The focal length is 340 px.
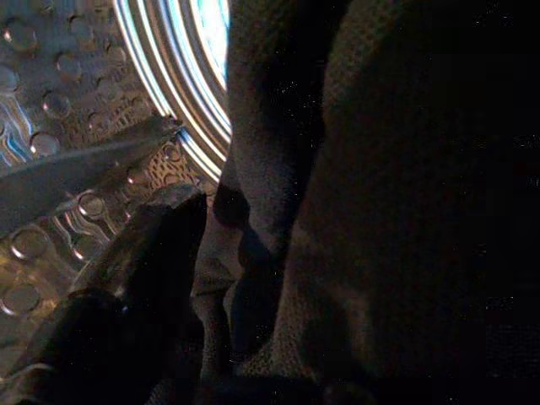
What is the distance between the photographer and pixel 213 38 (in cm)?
41.6

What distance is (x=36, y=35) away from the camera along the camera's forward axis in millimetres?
316

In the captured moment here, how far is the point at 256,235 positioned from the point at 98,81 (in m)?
0.348

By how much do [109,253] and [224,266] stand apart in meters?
0.048

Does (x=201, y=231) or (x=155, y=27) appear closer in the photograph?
(x=201, y=231)

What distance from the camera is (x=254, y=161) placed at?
0.227ft

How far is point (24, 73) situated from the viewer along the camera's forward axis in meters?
0.306

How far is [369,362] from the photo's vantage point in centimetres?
5.6

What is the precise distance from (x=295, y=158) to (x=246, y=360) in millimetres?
52

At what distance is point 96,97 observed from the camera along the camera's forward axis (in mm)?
354

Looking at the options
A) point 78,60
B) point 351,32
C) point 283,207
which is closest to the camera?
point 351,32

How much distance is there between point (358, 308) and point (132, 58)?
0.409 m

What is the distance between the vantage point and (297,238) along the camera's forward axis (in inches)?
2.57

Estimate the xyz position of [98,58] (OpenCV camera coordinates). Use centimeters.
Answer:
(-18.1, -14.8, 35.8)

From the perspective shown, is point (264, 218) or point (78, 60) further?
point (78, 60)

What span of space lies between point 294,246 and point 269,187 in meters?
0.014

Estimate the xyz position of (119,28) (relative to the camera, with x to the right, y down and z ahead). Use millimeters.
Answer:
(-166, -188, 374)

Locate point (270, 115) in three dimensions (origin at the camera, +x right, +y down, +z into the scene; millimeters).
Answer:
(0, -15, 62)

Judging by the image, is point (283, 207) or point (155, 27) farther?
point (155, 27)

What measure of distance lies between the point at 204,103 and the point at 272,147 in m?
0.375

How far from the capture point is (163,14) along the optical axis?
1.291 ft

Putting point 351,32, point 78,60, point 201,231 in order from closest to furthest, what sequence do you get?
point 351,32 < point 201,231 < point 78,60

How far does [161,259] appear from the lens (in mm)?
68
